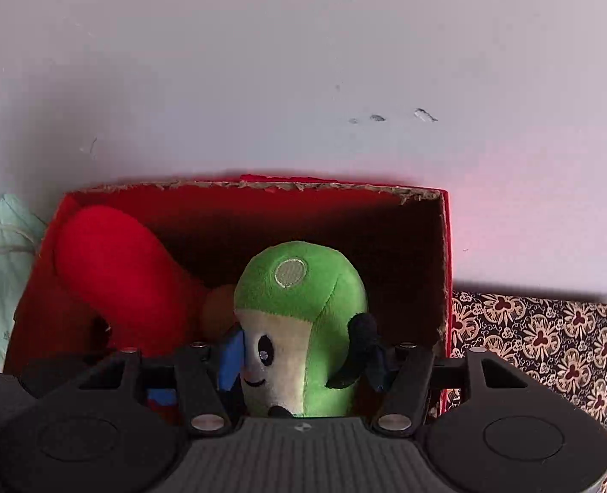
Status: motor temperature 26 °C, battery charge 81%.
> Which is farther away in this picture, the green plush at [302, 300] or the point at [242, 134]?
the point at [242, 134]
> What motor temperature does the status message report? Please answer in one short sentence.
The reported motor temperature is 26 °C.
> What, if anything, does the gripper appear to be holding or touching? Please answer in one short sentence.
The gripper appears to be at the green and cream plush toy, though it is not clear whether it is gripping it.
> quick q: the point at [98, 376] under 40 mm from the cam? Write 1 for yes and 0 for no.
0
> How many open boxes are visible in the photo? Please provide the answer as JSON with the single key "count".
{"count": 1}
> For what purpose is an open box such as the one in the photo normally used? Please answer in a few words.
Storing or carrying items.
